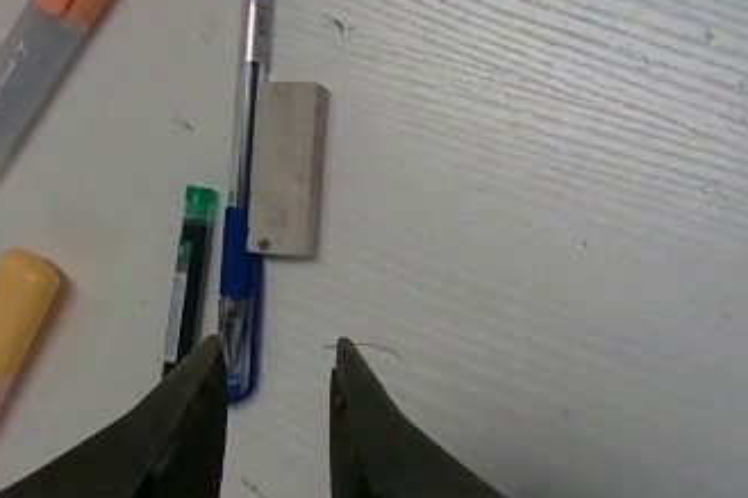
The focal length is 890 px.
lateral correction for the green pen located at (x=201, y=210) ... Left by 3cm
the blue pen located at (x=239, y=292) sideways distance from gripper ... Left by 2cm
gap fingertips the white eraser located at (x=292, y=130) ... 14cm
